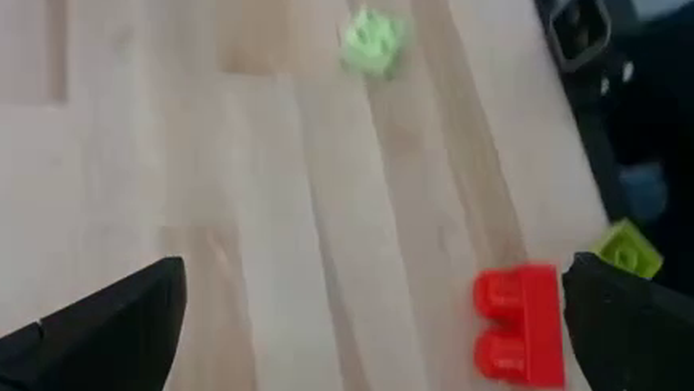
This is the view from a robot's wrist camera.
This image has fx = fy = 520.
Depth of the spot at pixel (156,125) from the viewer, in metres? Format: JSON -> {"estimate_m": 0.294}
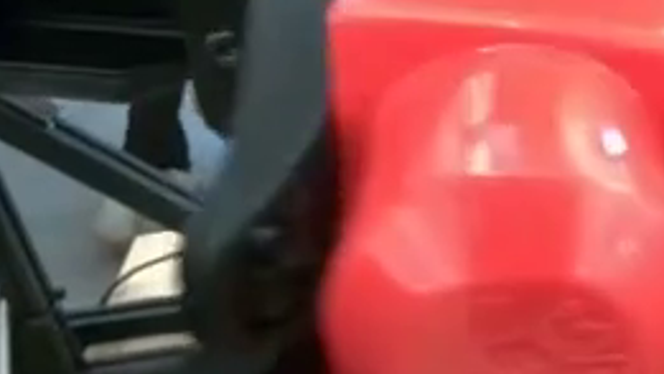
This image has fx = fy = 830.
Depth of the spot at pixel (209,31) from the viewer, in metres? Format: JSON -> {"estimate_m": 0.123}
